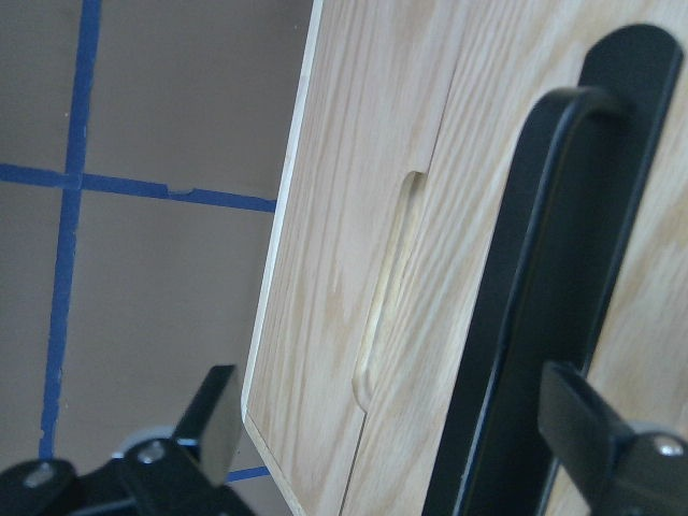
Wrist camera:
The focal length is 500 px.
Question: Tell me whether the spot at pixel (562, 374) is closer to the camera than the spot at pixel (129, 270).
A) No B) Yes
Answer: B) Yes

Question: Tell me the distance from the viewpoint to the long black bar handle at (517, 321).
A) 24.5 centimetres B) 13.4 centimetres
Answer: B) 13.4 centimetres

Question: From the camera's point of view, how much farther is the spot at pixel (110, 41) than the spot at pixel (188, 472)?
A) 6.6 centimetres B) 11.2 centimetres C) 19.0 centimetres
Answer: C) 19.0 centimetres

Question: The spot at pixel (266, 305) is how far from the camera?
A) 65.7 centimetres B) 117.5 centimetres C) 210.1 centimetres D) 36.7 centimetres
Answer: D) 36.7 centimetres

Question: Let me check the distance from the long black bar handle at (517, 321) to the spot at pixel (266, 305).
A) 102.4 centimetres B) 12.9 centimetres C) 25.8 centimetres D) 51.4 centimetres
Answer: C) 25.8 centimetres

Question: Guess how far the spot at pixel (524, 178) is from the lens.
A) 2.4 centimetres B) 13.1 centimetres C) 4.2 centimetres D) 7.5 centimetres
Answer: B) 13.1 centimetres

